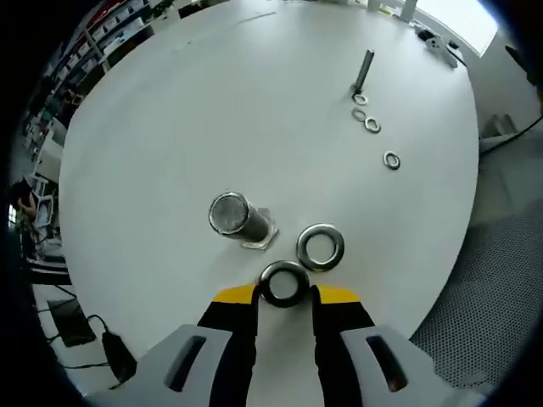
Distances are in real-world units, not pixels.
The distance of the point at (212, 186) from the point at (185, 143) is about 6 centimetres.
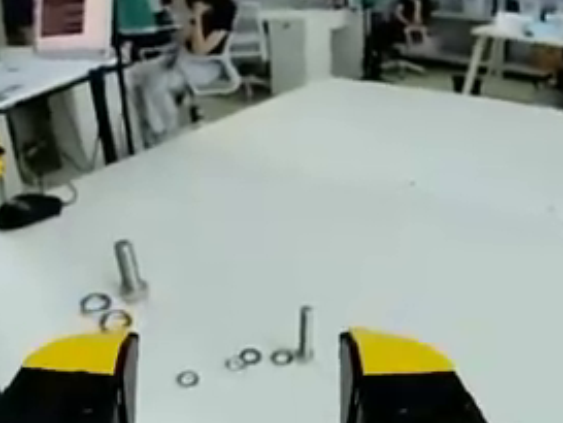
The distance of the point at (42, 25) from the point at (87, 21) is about 22 centimetres.
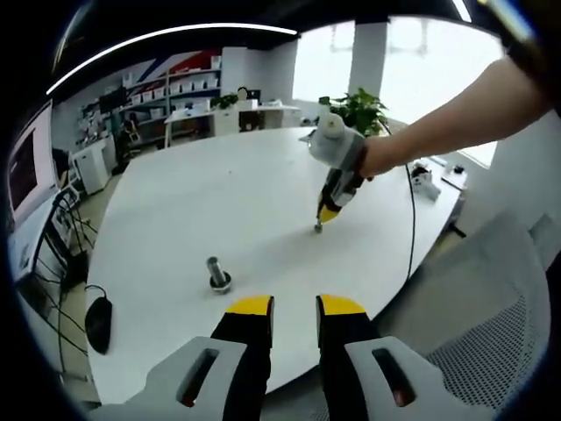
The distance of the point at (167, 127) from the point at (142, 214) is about 290 centimetres.
